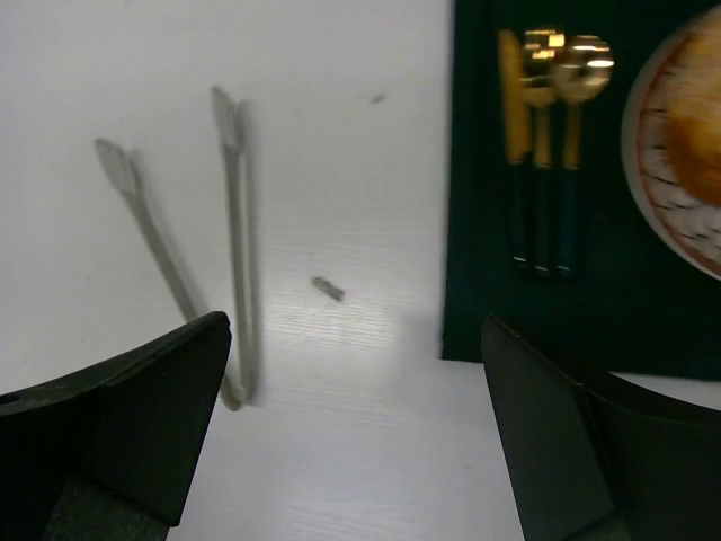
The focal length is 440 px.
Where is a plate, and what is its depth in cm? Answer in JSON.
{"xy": [681, 147], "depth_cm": 29.7}
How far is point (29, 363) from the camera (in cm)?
41.2
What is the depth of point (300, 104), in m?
0.38
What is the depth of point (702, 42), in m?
0.30
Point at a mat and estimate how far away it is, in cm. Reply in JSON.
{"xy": [586, 306], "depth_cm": 31.0}
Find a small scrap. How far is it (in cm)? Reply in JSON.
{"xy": [328, 290], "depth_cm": 35.9}
